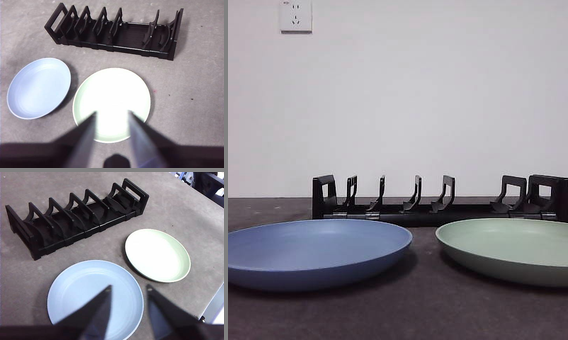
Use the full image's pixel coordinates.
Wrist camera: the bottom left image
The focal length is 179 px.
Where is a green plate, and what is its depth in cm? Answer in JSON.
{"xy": [157, 255], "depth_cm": 54.3}
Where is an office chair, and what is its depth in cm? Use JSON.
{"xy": [213, 181], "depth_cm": 133.3}
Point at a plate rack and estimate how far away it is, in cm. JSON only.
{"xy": [76, 214], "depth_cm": 52.8}
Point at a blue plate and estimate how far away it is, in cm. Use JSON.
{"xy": [82, 287], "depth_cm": 40.9}
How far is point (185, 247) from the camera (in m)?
0.61
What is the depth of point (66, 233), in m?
0.47
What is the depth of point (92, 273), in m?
0.43
